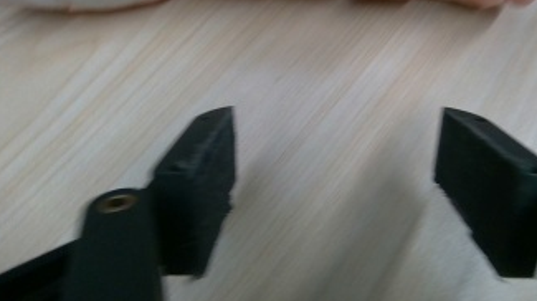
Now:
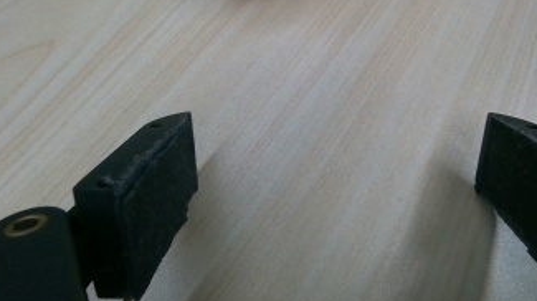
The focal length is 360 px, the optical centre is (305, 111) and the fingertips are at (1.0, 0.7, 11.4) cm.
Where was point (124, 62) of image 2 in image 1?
[163, 64]
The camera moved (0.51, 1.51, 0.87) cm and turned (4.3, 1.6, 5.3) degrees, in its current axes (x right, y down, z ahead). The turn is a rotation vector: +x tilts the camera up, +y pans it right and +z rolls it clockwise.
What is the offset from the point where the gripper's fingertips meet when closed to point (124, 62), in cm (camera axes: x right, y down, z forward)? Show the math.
Match in image 1: (163, 64)
Lens distortion: small
Corrected for the turn = (163, 64) rotated by (-4.3, -1.6, -5.3) degrees = (150, 105)
Disparity in y = 105 - 62 = 43 px
Pixels from centre = 105 - 111 = -6 px
Depth = (focal length · move down - pixels from centre · move ahead) / disparity = (360 · 1.51 - (-6) · 0.87) / 43 = (543.6 - (-5.22)) / 43 = 548.82 / 43 = 12.8 cm
Right of the camera = (x - centre x) · depth / focal length = (124 - 305) · 12.8 / 360 = -6.4 cm
Down from the camera = (y - centre y) · depth / focal length = (62 - 111) · 12.8 / 360 = -1.7 cm
From the fingertips = (right, down, depth) - fingertips = (-6.4, -1.7, 12.8) - (1.0, 0.7, 11.4) = (-7.4, -2.4, 1.4) cm
Between the fingers? no
